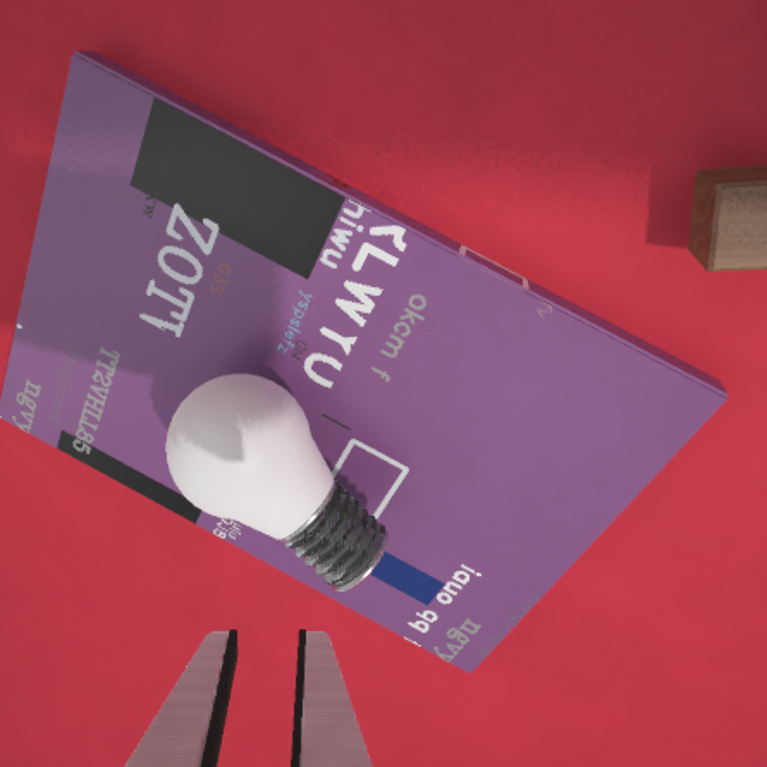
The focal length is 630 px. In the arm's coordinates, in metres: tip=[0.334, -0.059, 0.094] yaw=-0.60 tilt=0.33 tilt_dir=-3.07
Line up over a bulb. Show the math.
Bulb: at (270, 475)
Spot straight below the gripper: (372, 390)
Gap right in the picture ~ -0.021 m
Gap up in the picture ~ -0.011 m
Picture right, in the arm's axes = (cos(yaw), sin(yaw)) = (cos(-0.60), sin(-0.60)) = (0.825, -0.565)
Picture up, in the arm's axes = (-sin(yaw), cos(yaw)) = (0.565, 0.825)
Move = gap right * picture right + gap up * picture up = -0.021 * (0.825, -0.565) + (-0.011) * (0.565, 0.825) = (-0.024, 0.003) m
Target = tip + move = (0.334, -0.059) + (-0.024, 0.003) = (0.310, -0.056) m
Length of the move = sqrt((-0.024)**2 + 0.003**2) = 0.024 m
Lined up already (within 0.02 m)? 0.024 >= 0.02, so no
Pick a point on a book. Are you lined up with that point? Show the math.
Book: at (363, 337)
Spot straight below the gripper: (372, 390)
Gap right in the picture ~ -0.004 m
Gap up in the picture ~ 0.018 m
Picture right, in the arm's axes = (cos(yaw), sin(yaw)) = (cos(-0.60), sin(-0.60)) = (0.825, -0.565)
Picture up, in the arm's axes = (-sin(yaw), cos(yaw)) = (0.565, 0.825)
Move = gap right * picture right + gap up * picture up = -0.004 * (0.825, -0.565) + 0.018 * (0.565, 0.825) = (0.007, 0.017) m
Target = tip + move = (0.334, -0.059) + (0.007, 0.017) = (0.341, -0.042) m
Length of the move = sqrt(0.007**2 + 0.017**2) = 0.018 m
Lined up (within 0.02 m)? 0.018 < 0.02, so yes
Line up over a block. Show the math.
Block: at (754, 217)
Spot straight below the gripper: (372, 390)
Gap right in the picture ~ 0.089 m
Gap up in the picture ~ 0.065 m
Picture right, in the arm's axes = (cos(yaw), sin(yaw)) = (cos(-0.60), sin(-0.60)) = (0.825, -0.565)
Picture up, in the arm's axes = (-sin(yaw), cos(yaw)) = (0.565, 0.825)
Move = gap right * picture right + gap up * picture up = 0.089 * (0.825, -0.565) + 0.065 * (0.565, 0.825) = (0.110, 0.003) m
Target = tip + move = (0.334, -0.059) + (0.110, 0.003) = (0.444, -0.056) m
Length of the move = sqrt(0.110**2 + 0.003**2) = 0.110 m
Lined up already (within 0.02 m)? 0.110 >= 0.02, so no
